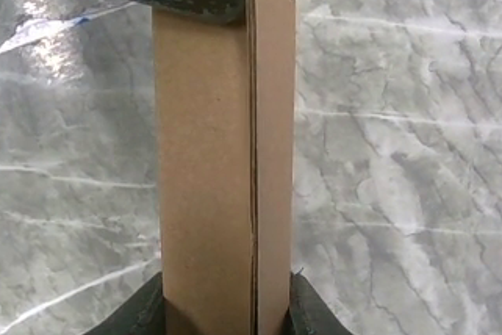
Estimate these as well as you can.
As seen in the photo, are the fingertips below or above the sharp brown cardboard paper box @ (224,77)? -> The fingertips appear below the sharp brown cardboard paper box @ (224,77) in the photo.
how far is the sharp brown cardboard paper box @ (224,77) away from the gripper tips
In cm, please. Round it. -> Distance is 6cm.
